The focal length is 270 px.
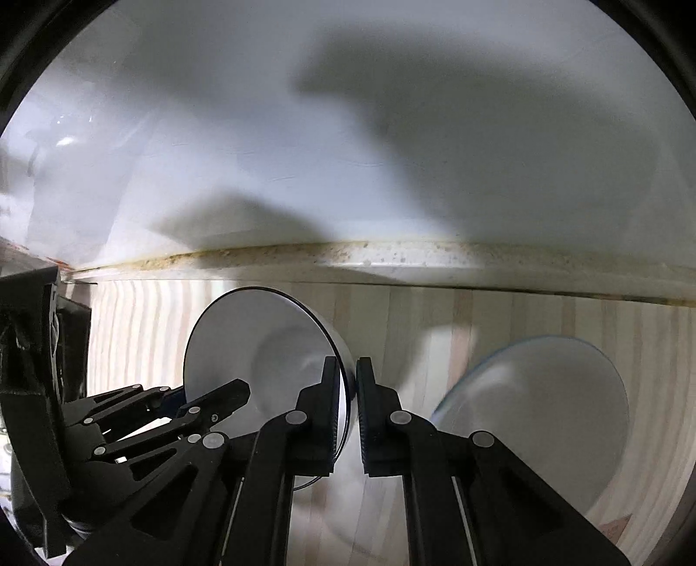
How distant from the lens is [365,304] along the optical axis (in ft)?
0.574

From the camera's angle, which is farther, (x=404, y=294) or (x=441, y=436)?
(x=404, y=294)

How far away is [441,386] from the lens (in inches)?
5.83

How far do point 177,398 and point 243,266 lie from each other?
103 mm

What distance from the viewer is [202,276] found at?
211 mm

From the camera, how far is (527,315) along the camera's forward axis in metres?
0.140

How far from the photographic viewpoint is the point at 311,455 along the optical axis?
0.062 metres

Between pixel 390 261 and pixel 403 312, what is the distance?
4.0 cm

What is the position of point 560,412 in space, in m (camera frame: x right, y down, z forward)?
(0.135, 0.076, 0.115)

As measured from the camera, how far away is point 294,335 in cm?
16.4

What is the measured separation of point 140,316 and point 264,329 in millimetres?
226

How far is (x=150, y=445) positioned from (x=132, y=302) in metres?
0.289

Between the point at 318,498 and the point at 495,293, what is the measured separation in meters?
0.188

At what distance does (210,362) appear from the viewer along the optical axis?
0.509 ft

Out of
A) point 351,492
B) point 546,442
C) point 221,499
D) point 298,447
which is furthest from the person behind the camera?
point 351,492

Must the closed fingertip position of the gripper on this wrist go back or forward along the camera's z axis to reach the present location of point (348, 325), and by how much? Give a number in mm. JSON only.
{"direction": "forward", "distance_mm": 47}

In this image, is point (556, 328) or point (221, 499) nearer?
point (221, 499)

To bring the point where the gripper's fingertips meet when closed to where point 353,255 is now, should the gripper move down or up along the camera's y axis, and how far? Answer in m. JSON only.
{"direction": "up", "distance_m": 0.058}

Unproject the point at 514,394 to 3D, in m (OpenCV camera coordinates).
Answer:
(0.102, 0.062, 0.130)

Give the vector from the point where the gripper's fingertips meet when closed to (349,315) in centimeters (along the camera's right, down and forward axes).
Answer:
(0.1, -2.2, 4.8)

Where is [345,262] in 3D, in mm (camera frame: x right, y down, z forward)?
(-1, -17, 150)

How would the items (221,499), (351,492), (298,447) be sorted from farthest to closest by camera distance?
1. (351,492)
2. (298,447)
3. (221,499)

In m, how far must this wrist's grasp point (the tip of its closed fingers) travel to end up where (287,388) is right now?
0.060

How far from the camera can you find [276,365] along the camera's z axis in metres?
0.168

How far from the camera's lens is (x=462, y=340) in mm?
150

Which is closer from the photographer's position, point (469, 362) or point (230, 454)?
point (230, 454)

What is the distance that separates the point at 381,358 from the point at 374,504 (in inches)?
4.16
